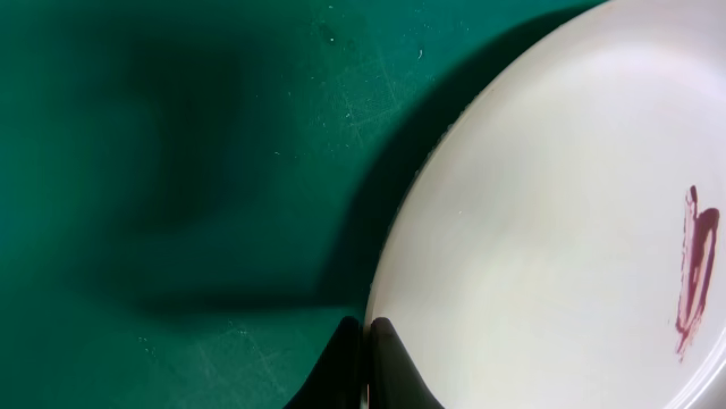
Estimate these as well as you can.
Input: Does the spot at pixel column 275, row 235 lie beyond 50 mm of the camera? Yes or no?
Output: yes
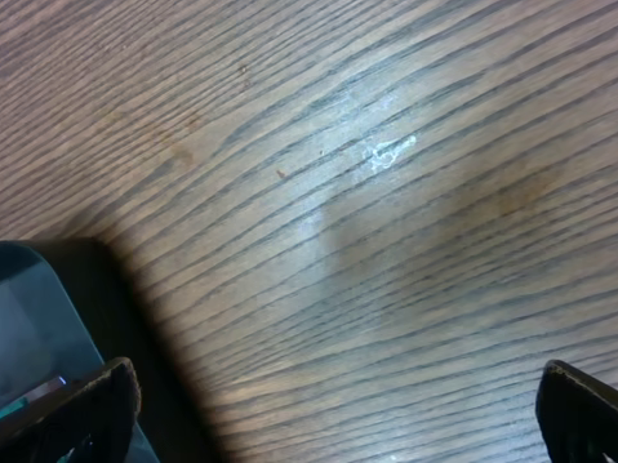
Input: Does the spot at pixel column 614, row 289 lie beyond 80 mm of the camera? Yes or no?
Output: yes
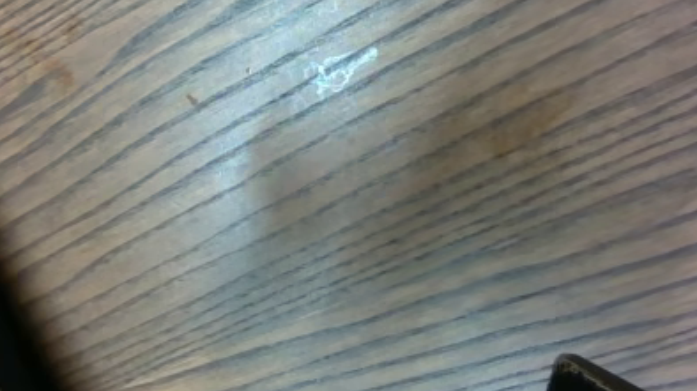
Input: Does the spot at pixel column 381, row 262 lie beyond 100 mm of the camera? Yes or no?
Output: yes
